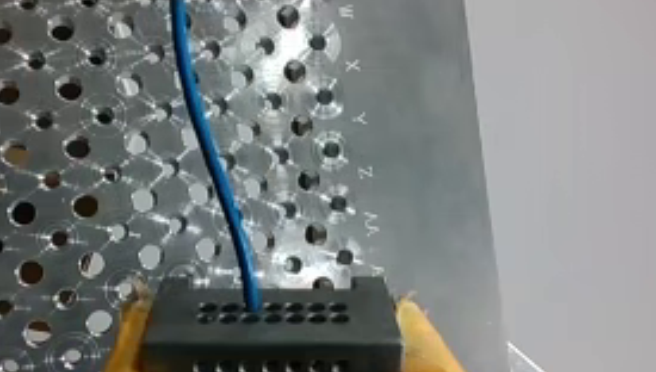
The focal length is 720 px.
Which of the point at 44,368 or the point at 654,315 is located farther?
the point at 654,315

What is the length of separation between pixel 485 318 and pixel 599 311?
0.067m

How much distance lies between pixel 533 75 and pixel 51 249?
20.7 cm

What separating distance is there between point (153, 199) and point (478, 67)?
0.146 metres

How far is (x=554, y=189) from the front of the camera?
315 mm

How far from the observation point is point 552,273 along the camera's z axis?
1.026 feet

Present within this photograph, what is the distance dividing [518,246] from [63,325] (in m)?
0.185

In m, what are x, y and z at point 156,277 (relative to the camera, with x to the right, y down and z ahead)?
(-0.059, 0.031, 0.241)

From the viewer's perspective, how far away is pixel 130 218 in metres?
0.240

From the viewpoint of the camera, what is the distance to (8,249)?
0.742 feet

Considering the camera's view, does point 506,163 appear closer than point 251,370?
No

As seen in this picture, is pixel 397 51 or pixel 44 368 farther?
pixel 397 51

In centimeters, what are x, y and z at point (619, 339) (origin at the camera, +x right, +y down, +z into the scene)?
(12.5, 6.7, 32.2)

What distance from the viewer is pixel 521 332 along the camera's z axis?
0.306 meters

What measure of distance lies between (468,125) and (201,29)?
4.27 inches

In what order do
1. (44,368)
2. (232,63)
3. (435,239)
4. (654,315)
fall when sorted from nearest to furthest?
(44,368) → (232,63) → (435,239) → (654,315)

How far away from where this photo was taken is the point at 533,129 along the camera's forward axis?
1.029 feet

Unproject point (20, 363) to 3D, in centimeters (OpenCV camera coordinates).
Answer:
(-10.0, 5.8, 22.4)

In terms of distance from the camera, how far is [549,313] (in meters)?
0.311

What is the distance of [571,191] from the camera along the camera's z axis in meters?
0.318

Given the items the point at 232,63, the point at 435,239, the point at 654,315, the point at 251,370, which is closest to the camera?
the point at 251,370

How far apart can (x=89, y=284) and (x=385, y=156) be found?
118 mm

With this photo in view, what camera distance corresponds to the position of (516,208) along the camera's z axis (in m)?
0.309
